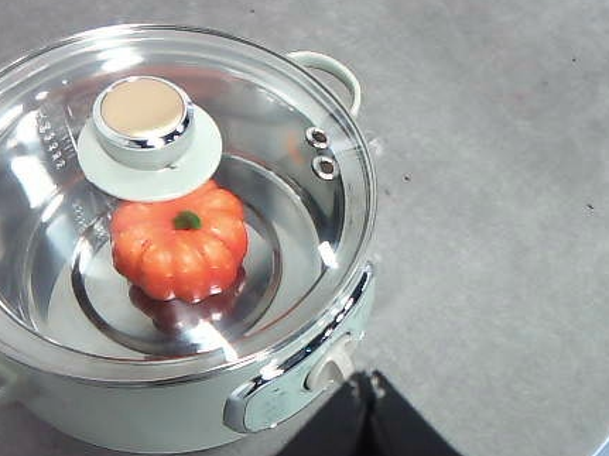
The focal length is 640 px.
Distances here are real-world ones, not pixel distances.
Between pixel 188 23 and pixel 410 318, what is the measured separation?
0.360 meters

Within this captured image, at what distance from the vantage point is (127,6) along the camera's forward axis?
2.116 feet

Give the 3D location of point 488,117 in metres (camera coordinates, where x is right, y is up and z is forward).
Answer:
(0.172, 0.104, 0.596)

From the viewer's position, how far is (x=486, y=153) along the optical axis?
22.57 inches

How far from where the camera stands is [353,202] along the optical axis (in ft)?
1.251

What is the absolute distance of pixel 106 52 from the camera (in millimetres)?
421

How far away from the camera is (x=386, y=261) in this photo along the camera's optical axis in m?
0.507

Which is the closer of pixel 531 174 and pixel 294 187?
pixel 294 187

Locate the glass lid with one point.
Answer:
(146, 199)

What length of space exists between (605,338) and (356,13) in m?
0.398

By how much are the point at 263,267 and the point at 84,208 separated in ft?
0.421

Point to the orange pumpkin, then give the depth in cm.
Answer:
(181, 242), 38.0 cm

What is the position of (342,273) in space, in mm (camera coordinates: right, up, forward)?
(21, -25, 351)

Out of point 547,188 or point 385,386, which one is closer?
point 385,386

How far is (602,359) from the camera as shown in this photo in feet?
1.534

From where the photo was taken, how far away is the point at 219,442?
15.51 inches

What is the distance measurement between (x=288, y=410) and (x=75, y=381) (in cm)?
12.3

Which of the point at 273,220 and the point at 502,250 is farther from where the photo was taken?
the point at 502,250

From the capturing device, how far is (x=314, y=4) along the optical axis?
2.183ft

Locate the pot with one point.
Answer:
[160,390]
